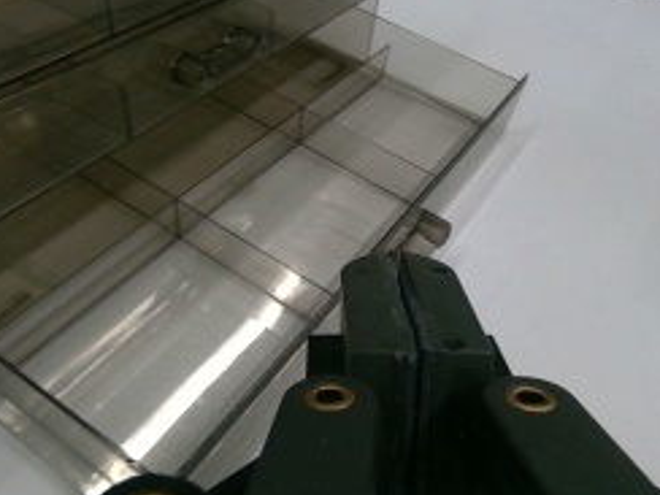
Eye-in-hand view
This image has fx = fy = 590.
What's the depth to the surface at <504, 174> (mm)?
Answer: The depth is 254mm.
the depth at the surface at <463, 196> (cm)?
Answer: It's roughly 24.0cm from the lens.
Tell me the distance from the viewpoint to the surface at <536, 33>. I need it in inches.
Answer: Its depth is about 13.8in.
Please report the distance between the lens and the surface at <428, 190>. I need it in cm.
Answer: About 19.3cm.
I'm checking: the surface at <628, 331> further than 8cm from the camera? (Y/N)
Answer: Y
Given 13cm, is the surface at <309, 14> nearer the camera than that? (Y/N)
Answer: N
